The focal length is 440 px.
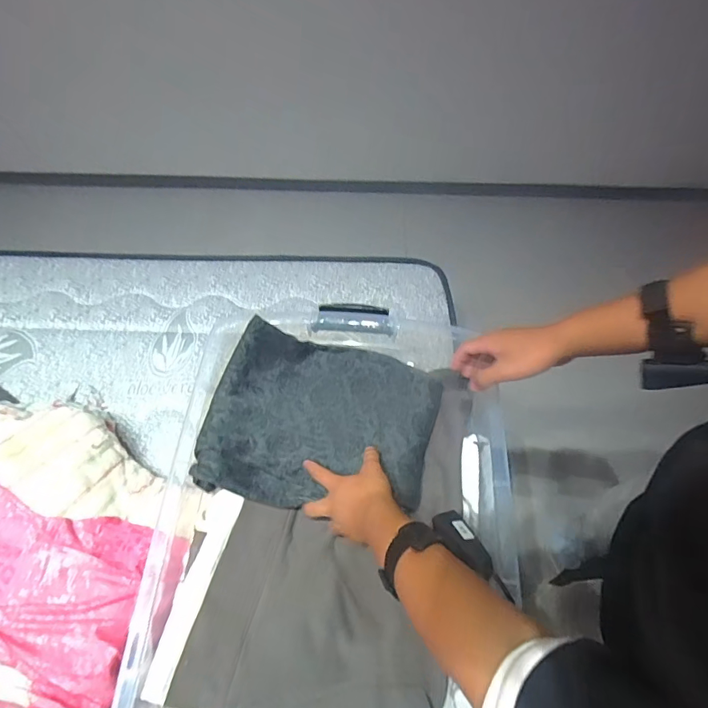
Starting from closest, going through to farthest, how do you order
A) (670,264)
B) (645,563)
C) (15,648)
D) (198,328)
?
(645,563) < (15,648) < (198,328) < (670,264)

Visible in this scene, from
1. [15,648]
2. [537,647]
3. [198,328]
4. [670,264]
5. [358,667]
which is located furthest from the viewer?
[670,264]

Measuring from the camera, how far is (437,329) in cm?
100.7

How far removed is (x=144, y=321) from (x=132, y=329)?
31mm

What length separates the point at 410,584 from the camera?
14.46 inches

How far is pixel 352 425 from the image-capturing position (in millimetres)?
631

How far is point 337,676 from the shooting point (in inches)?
19.92

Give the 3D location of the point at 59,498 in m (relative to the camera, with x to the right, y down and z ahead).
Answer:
(-0.465, 0.228, 0.692)

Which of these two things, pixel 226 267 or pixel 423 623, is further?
pixel 226 267

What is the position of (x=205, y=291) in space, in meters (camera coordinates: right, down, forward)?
(-0.359, -0.151, 1.062)

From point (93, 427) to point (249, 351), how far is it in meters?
0.375

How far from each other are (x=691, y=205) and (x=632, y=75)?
803mm

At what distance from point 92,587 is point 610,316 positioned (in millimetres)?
766

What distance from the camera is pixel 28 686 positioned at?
1.872 ft

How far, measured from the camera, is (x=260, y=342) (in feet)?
2.119

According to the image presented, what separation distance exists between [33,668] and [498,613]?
617mm

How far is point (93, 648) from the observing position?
59.8cm

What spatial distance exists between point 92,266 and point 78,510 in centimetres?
65.9

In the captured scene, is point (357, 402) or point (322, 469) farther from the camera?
point (357, 402)

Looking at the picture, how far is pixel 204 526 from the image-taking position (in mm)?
534

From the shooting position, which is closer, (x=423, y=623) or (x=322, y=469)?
(x=423, y=623)

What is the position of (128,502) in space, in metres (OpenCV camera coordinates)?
(-0.383, 0.253, 0.746)

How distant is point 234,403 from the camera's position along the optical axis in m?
0.619
